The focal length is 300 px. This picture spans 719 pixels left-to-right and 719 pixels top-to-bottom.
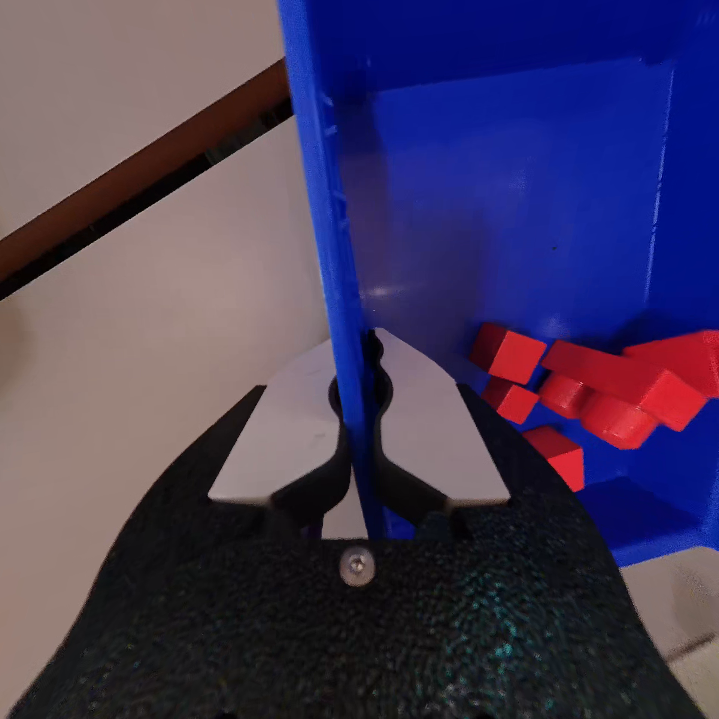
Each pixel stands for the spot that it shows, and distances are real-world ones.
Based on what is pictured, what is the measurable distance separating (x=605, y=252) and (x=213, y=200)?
0.724 ft

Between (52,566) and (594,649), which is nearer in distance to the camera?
(594,649)

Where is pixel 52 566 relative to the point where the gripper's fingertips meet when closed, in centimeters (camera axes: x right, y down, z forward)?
(-20.3, 14.8, 5.7)

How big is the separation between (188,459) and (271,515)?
2.6 cm

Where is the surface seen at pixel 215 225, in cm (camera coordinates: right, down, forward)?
(-7.4, -6.9, 15.6)

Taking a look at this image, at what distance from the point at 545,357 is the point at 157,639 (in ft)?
0.685

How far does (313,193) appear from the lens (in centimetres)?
7.0

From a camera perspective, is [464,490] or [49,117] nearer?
[464,490]

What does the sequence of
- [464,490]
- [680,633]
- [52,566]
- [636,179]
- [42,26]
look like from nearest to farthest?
[464,490] → [42,26] → [636,179] → [52,566] → [680,633]

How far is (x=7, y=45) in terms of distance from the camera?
12.7cm

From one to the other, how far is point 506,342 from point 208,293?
0.162 meters

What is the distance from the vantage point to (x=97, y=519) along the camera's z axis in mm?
194

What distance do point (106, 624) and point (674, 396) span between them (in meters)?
0.206

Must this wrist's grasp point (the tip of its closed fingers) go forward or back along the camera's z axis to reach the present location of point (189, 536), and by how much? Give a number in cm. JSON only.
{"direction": "back", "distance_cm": 8.6}

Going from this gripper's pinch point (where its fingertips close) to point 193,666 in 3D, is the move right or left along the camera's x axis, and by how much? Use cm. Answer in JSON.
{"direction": "left", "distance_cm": 2.2}

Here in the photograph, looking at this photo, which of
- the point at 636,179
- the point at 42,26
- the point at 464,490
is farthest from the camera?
the point at 636,179

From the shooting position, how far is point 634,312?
0.622 feet

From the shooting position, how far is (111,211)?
0.151m

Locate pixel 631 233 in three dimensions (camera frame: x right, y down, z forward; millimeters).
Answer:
(159, -73, 176)

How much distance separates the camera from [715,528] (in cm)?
17.5

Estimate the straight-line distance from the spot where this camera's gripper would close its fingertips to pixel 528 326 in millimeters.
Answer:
113

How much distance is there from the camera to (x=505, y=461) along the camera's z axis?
7.0cm

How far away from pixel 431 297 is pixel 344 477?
12.6cm

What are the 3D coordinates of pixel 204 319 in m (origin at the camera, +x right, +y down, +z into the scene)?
(-0.087, -0.022, 0.168)

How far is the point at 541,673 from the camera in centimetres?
3.9

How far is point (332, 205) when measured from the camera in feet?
0.243
